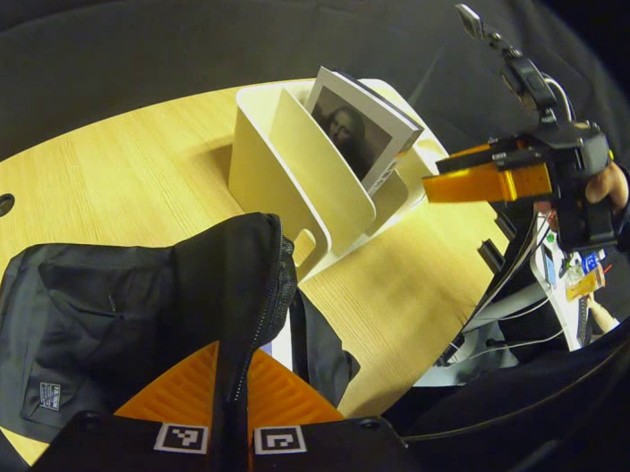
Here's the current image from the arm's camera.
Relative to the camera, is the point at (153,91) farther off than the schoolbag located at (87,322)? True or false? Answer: True
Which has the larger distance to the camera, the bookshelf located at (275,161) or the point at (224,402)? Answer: The bookshelf located at (275,161)
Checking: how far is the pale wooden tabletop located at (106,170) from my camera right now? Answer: About 379 mm
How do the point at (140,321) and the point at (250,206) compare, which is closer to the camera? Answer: The point at (140,321)
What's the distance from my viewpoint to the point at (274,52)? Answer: About 550 mm
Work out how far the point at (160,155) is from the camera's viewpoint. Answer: About 436 mm
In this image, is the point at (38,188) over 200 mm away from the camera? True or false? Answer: True
